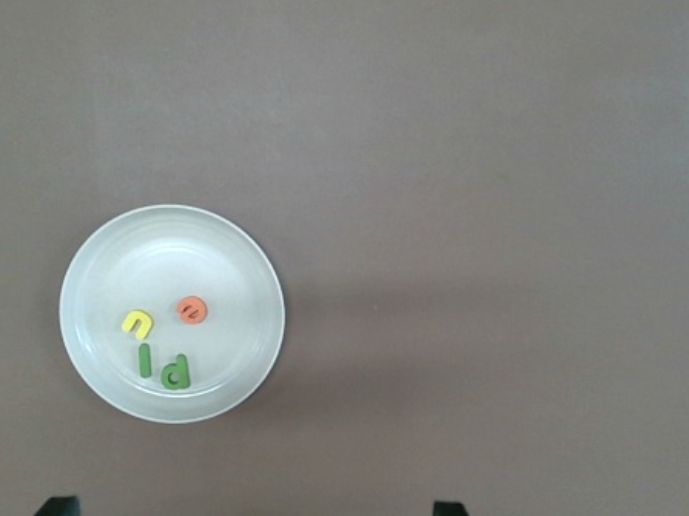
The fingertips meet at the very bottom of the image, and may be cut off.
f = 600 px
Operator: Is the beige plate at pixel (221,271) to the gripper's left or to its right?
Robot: Left.
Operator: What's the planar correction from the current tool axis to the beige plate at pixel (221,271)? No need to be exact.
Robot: 6 cm to the left, 4 cm up.
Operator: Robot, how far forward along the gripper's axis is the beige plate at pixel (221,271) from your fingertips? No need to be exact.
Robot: Approximately 39 cm.
